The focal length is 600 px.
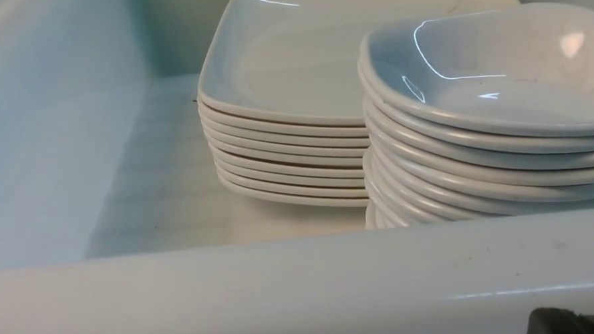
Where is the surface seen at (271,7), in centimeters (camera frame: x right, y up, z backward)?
(-2.1, 13.3, -51.6)

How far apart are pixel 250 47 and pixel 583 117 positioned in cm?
27.9

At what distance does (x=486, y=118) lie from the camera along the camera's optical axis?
0.652 ft

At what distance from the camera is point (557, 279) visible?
0.13 metres

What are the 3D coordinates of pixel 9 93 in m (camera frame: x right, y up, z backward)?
(-0.149, 0.038, -0.332)

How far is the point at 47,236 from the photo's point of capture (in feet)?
1.14

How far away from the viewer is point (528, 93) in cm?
26.7

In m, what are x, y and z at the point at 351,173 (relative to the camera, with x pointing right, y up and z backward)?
(0.032, -0.004, -0.355)

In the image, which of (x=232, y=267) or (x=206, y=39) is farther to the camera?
(x=206, y=39)

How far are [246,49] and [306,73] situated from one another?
0.06 metres

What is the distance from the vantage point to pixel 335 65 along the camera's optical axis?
446mm

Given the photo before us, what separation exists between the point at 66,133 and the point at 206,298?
286 mm

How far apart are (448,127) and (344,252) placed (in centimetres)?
8.0

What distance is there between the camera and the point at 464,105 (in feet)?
0.85

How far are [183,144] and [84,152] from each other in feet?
0.30

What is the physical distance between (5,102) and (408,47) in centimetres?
20.8

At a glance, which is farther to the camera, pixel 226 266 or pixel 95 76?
pixel 95 76

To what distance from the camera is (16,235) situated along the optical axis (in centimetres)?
31.8

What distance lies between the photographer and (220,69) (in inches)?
16.96

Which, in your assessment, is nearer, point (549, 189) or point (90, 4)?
point (549, 189)

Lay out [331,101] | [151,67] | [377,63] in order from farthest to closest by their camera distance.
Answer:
1. [151,67]
2. [331,101]
3. [377,63]

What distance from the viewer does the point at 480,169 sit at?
0.677ft

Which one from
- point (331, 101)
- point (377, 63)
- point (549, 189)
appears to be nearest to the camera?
point (549, 189)
